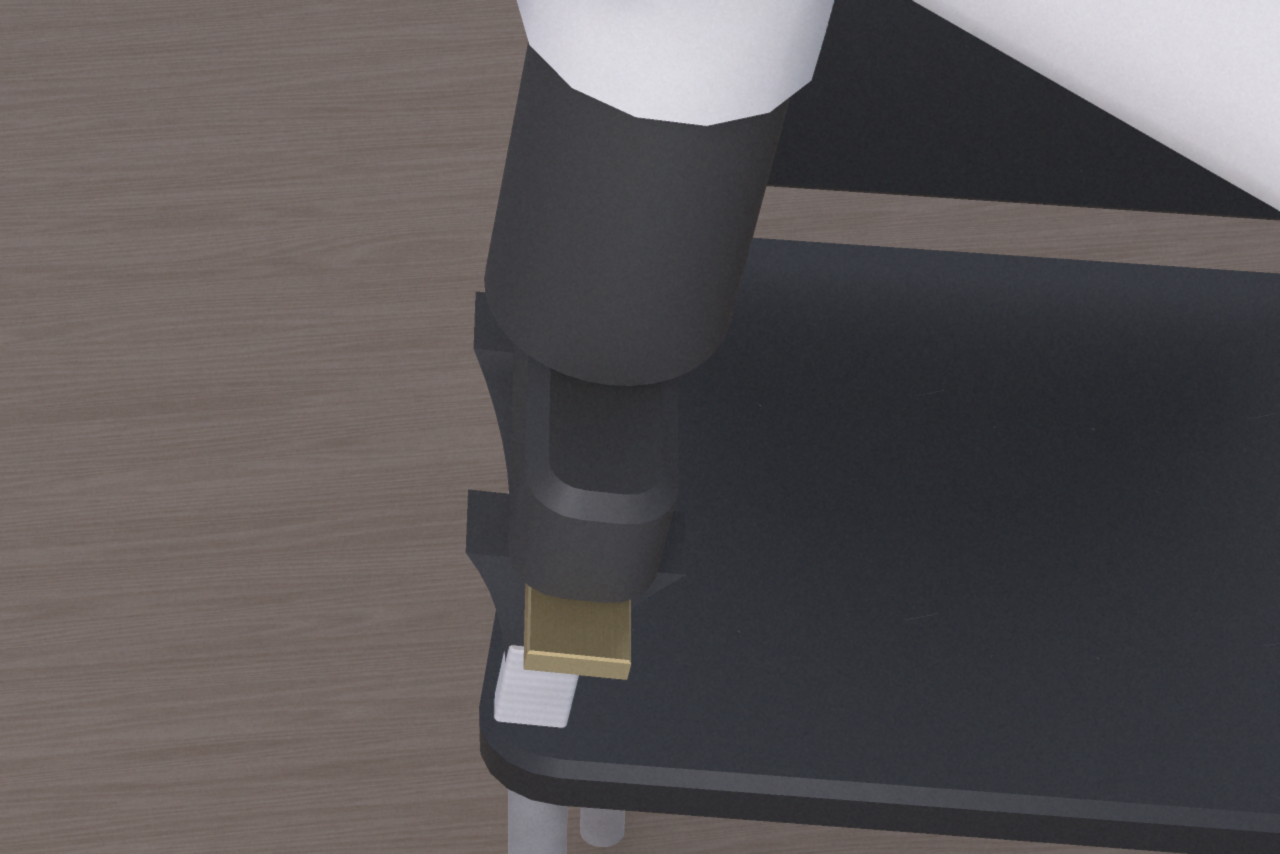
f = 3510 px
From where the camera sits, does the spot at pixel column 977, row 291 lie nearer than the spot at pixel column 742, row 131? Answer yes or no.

No.

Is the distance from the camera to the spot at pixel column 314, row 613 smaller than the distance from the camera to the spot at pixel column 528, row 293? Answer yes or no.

No.

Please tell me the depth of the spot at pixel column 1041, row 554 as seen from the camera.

Depth: 1.72 m.

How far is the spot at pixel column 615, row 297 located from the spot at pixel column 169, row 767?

Looks like 1.63 m.

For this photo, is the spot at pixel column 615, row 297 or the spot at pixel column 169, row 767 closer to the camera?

That's the spot at pixel column 615, row 297.

